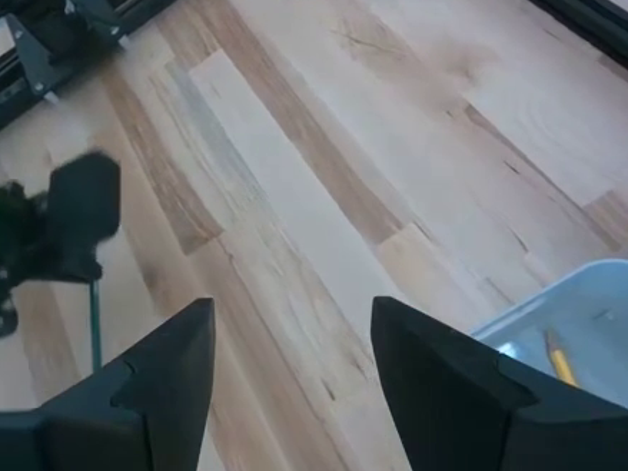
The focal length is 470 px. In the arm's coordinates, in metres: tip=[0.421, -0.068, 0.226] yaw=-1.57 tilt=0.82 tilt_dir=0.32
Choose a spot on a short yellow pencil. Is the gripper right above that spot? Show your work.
Short yellow pencil: pixel (558, 355)
Spot straight below the gripper: (377, 390)
Gap right in the picture ≈ 0.113 m
Gap up in the picture ≈ 0.017 m
Picture right, in the arm's axes = (cos(yaw), sin(yaw)) = (cos(-1.57), sin(-1.57)) = (0.001, -1.000)
Picture up, in the arm's axes = (-sin(yaw), cos(yaw)) = (1.000, 0.001)
Move = gap right · picture right + gap up · picture up = 0.113 · (0.001, -1.000) + 0.017 · (1.000, 0.001) = (0.017, -0.113) m
Target = tip + move = (0.421, -0.068) + (0.017, -0.113) = (0.438, -0.181) m
Distance to move = √(0.017² + (-0.113)²) = 0.114 m
Lined up (within 0.02 m)? 0.114 ≥ 0.02, so no
